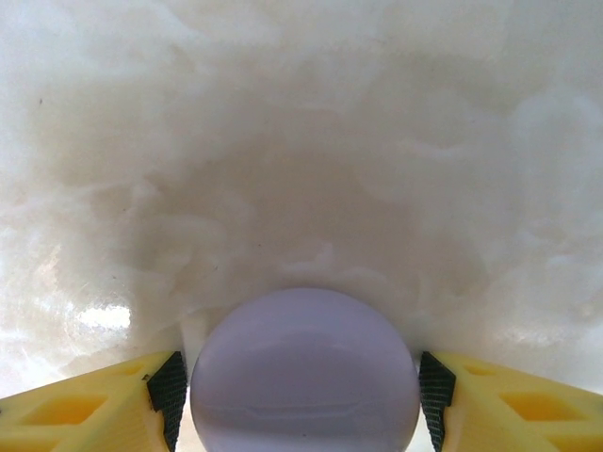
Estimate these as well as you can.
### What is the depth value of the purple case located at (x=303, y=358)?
7.2 cm

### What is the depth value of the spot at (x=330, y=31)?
7.0 cm

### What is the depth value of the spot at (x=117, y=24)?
7.0 cm

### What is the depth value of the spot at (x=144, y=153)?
7.7 cm

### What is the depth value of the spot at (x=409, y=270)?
8.4 cm

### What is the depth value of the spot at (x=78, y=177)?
7.9 cm

